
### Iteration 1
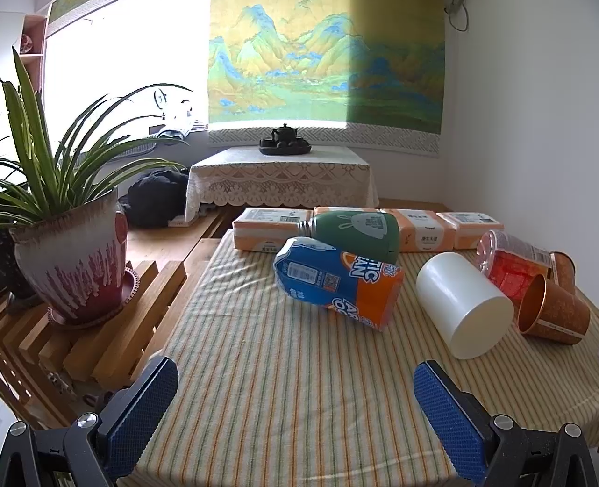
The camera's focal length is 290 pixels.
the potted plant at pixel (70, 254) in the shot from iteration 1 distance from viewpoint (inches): 8.7

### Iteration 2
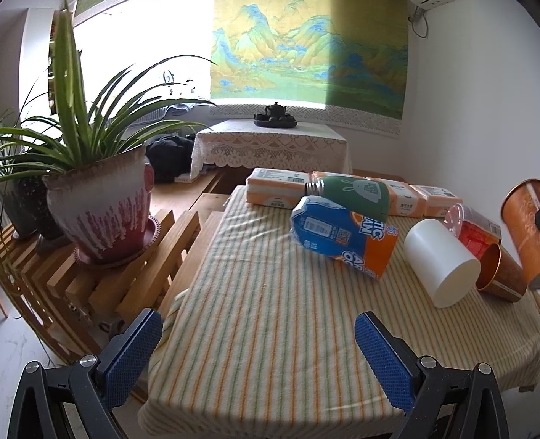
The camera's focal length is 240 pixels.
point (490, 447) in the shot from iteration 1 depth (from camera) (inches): 1.9
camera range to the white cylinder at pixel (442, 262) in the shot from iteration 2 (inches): 7.6
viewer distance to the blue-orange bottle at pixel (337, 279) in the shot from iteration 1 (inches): 10.2
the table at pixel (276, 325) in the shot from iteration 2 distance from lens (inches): 7.6
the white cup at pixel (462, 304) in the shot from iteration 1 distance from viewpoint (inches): 8.2
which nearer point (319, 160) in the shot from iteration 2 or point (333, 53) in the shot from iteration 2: point (319, 160) in the shot from iteration 2
